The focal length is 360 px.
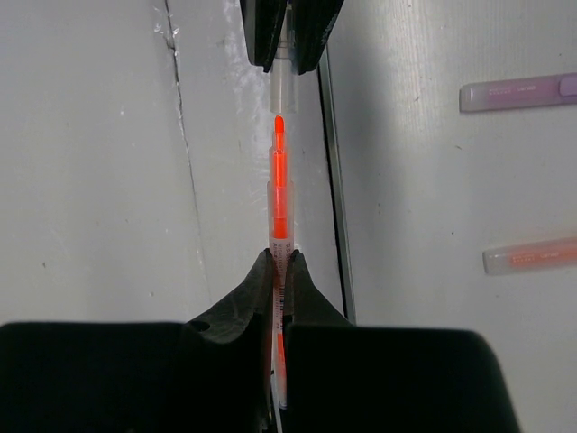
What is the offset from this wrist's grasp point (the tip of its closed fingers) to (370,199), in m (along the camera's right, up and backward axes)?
(0.078, 0.033, -0.197)

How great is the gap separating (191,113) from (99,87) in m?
0.115

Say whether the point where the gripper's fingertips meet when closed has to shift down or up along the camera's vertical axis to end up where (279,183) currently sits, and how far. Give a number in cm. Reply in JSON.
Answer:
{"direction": "up", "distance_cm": 3.0}

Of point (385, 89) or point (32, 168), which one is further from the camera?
point (32, 168)

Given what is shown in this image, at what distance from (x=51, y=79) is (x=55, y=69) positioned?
12 mm

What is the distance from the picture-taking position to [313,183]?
35.1 centimetres

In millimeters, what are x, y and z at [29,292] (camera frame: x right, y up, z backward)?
(-346, -102, -453)

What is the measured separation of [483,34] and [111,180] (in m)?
0.407

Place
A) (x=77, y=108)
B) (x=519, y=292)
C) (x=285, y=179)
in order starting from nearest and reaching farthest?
1. (x=285, y=179)
2. (x=519, y=292)
3. (x=77, y=108)

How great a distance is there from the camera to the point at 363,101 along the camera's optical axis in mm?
334

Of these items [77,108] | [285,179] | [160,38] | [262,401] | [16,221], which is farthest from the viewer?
[16,221]

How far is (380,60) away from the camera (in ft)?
1.070

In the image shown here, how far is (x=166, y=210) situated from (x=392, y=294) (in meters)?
0.260

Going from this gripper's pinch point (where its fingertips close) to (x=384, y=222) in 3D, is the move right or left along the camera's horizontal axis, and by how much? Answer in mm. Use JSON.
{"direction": "right", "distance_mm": 92}

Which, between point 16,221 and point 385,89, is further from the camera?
point 16,221

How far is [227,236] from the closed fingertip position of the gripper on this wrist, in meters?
0.243

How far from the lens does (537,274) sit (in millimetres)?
324

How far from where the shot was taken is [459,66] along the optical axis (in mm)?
313

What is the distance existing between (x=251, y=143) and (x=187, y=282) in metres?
0.175

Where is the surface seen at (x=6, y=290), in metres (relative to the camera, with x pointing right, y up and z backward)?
(-0.381, -0.100, -0.460)

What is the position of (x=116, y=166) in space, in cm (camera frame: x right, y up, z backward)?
(-20.4, 5.4, -40.0)

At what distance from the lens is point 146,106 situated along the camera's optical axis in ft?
1.249

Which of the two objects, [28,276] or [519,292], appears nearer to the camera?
[519,292]

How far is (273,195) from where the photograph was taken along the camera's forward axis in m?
0.130

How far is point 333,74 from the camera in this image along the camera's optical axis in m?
0.336

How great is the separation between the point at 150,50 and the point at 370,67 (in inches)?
9.08

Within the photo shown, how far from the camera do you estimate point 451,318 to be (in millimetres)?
346
